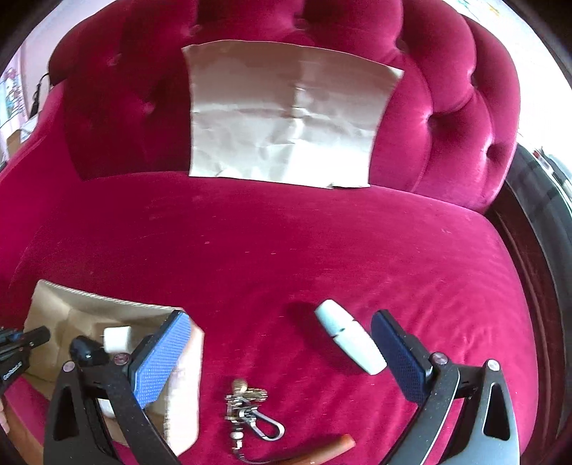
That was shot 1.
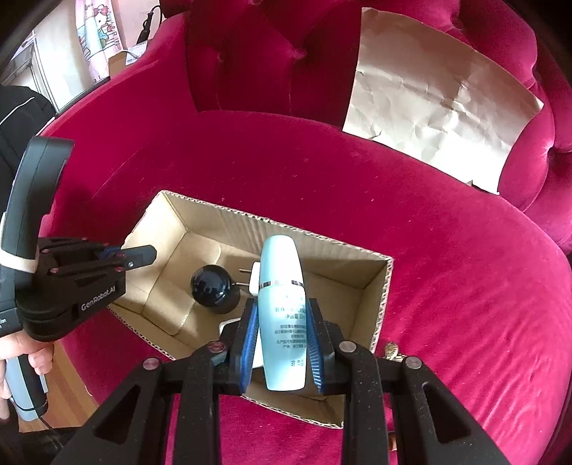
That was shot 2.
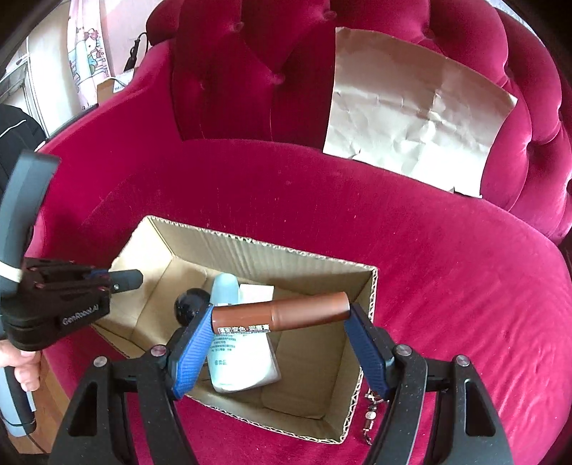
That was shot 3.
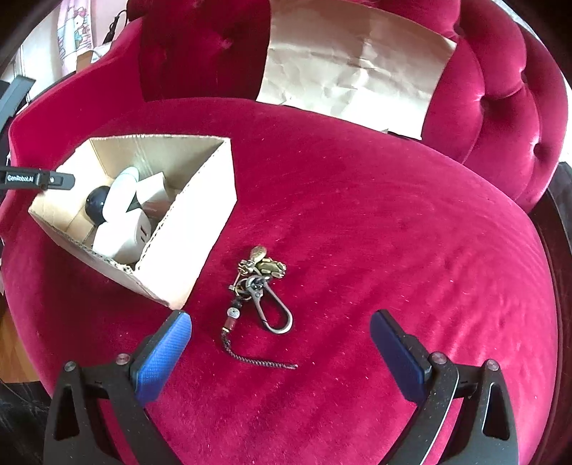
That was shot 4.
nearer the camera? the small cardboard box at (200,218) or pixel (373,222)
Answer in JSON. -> {"answer": "small cardboard box at (200,218)"}
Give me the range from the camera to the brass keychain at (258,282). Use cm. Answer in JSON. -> {"answer_cm": 16}
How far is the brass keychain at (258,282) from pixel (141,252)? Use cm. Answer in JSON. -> {"answer_cm": 10}
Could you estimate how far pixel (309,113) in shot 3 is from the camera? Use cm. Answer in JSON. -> {"answer_cm": 37}
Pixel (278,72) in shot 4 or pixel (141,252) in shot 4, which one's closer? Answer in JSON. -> {"answer": "pixel (141,252) in shot 4"}
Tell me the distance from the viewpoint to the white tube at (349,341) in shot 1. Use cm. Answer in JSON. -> {"answer_cm": 19}
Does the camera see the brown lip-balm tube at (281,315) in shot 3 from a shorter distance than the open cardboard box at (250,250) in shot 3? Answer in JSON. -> {"answer": true}
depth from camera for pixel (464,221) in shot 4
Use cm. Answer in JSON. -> {"answer_cm": 22}
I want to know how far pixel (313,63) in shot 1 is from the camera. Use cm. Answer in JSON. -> {"answer_cm": 23}
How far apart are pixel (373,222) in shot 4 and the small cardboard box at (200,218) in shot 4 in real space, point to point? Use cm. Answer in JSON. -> {"answer_cm": 15}
